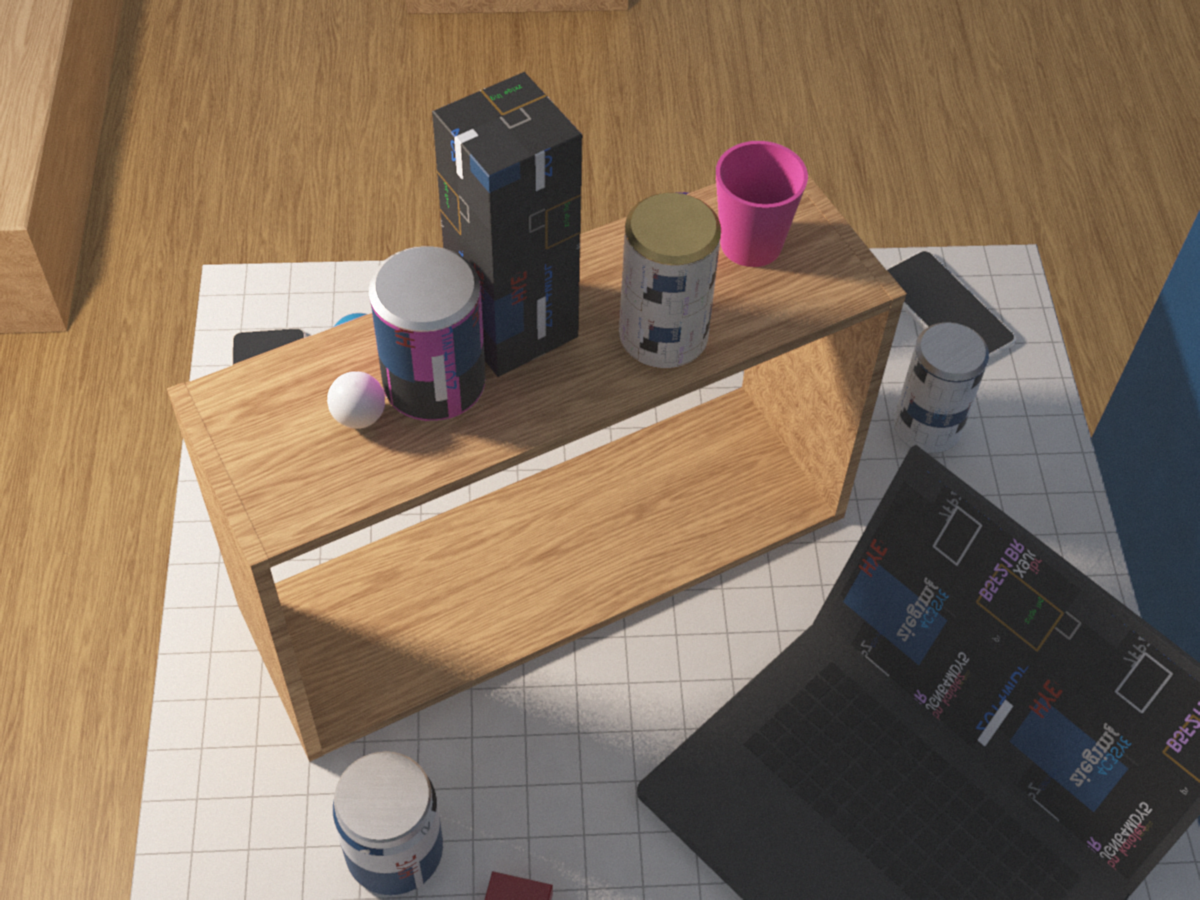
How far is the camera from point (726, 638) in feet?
4.614

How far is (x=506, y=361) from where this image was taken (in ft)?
3.795

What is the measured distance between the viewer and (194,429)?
44.61 inches

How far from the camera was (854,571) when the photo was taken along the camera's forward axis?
1.356m

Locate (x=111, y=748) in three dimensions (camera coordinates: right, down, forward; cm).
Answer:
(-64.1, 39.1, 210.7)

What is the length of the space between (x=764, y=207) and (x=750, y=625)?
16.31 inches

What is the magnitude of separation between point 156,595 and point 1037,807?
135.2cm

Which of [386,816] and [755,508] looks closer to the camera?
[386,816]

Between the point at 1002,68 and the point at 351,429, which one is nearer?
the point at 351,429

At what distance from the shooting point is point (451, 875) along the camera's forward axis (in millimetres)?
1279

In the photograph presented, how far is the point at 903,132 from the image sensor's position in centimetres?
280.0

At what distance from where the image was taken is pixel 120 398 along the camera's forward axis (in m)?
2.432

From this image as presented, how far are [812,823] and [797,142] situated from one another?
1708mm

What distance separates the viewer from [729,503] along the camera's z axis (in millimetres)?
1472

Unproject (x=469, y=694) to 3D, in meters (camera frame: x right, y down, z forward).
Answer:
(-0.111, 0.208, 1.370)

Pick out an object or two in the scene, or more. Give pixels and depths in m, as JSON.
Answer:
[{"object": "laptop", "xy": [946, 727], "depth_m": 1.342}, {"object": "phone", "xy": [947, 300], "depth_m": 1.624}]

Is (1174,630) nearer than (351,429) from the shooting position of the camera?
No

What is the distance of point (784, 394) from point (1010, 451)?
23.7 cm
